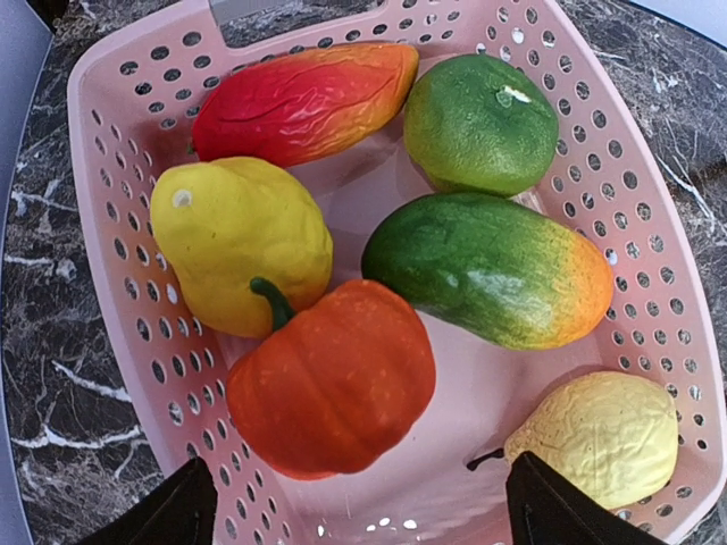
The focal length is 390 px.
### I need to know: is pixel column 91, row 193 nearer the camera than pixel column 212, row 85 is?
yes

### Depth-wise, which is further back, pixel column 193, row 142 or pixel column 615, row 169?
pixel column 193, row 142

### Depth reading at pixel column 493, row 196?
about 15.4 cm

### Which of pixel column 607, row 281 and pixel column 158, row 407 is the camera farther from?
pixel column 607, row 281

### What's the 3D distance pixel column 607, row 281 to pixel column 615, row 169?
about 5.0 cm

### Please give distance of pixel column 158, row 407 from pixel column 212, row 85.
about 14.5 cm

